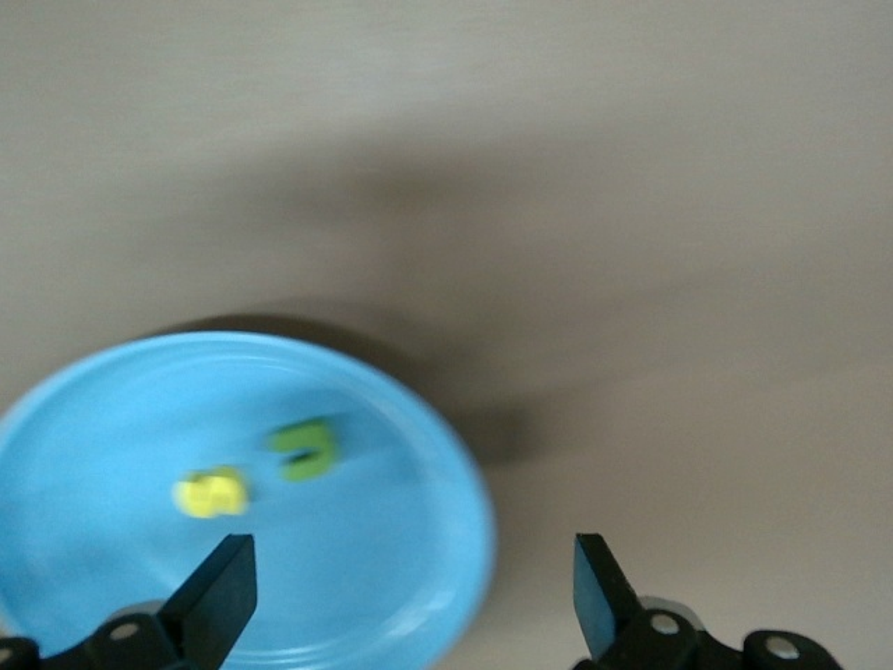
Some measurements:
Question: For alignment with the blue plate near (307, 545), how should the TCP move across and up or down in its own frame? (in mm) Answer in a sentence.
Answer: Go 54 millimeters to the left and 35 millimeters down.

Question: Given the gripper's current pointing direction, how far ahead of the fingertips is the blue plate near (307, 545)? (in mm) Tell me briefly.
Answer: Approximately 73 millimeters.

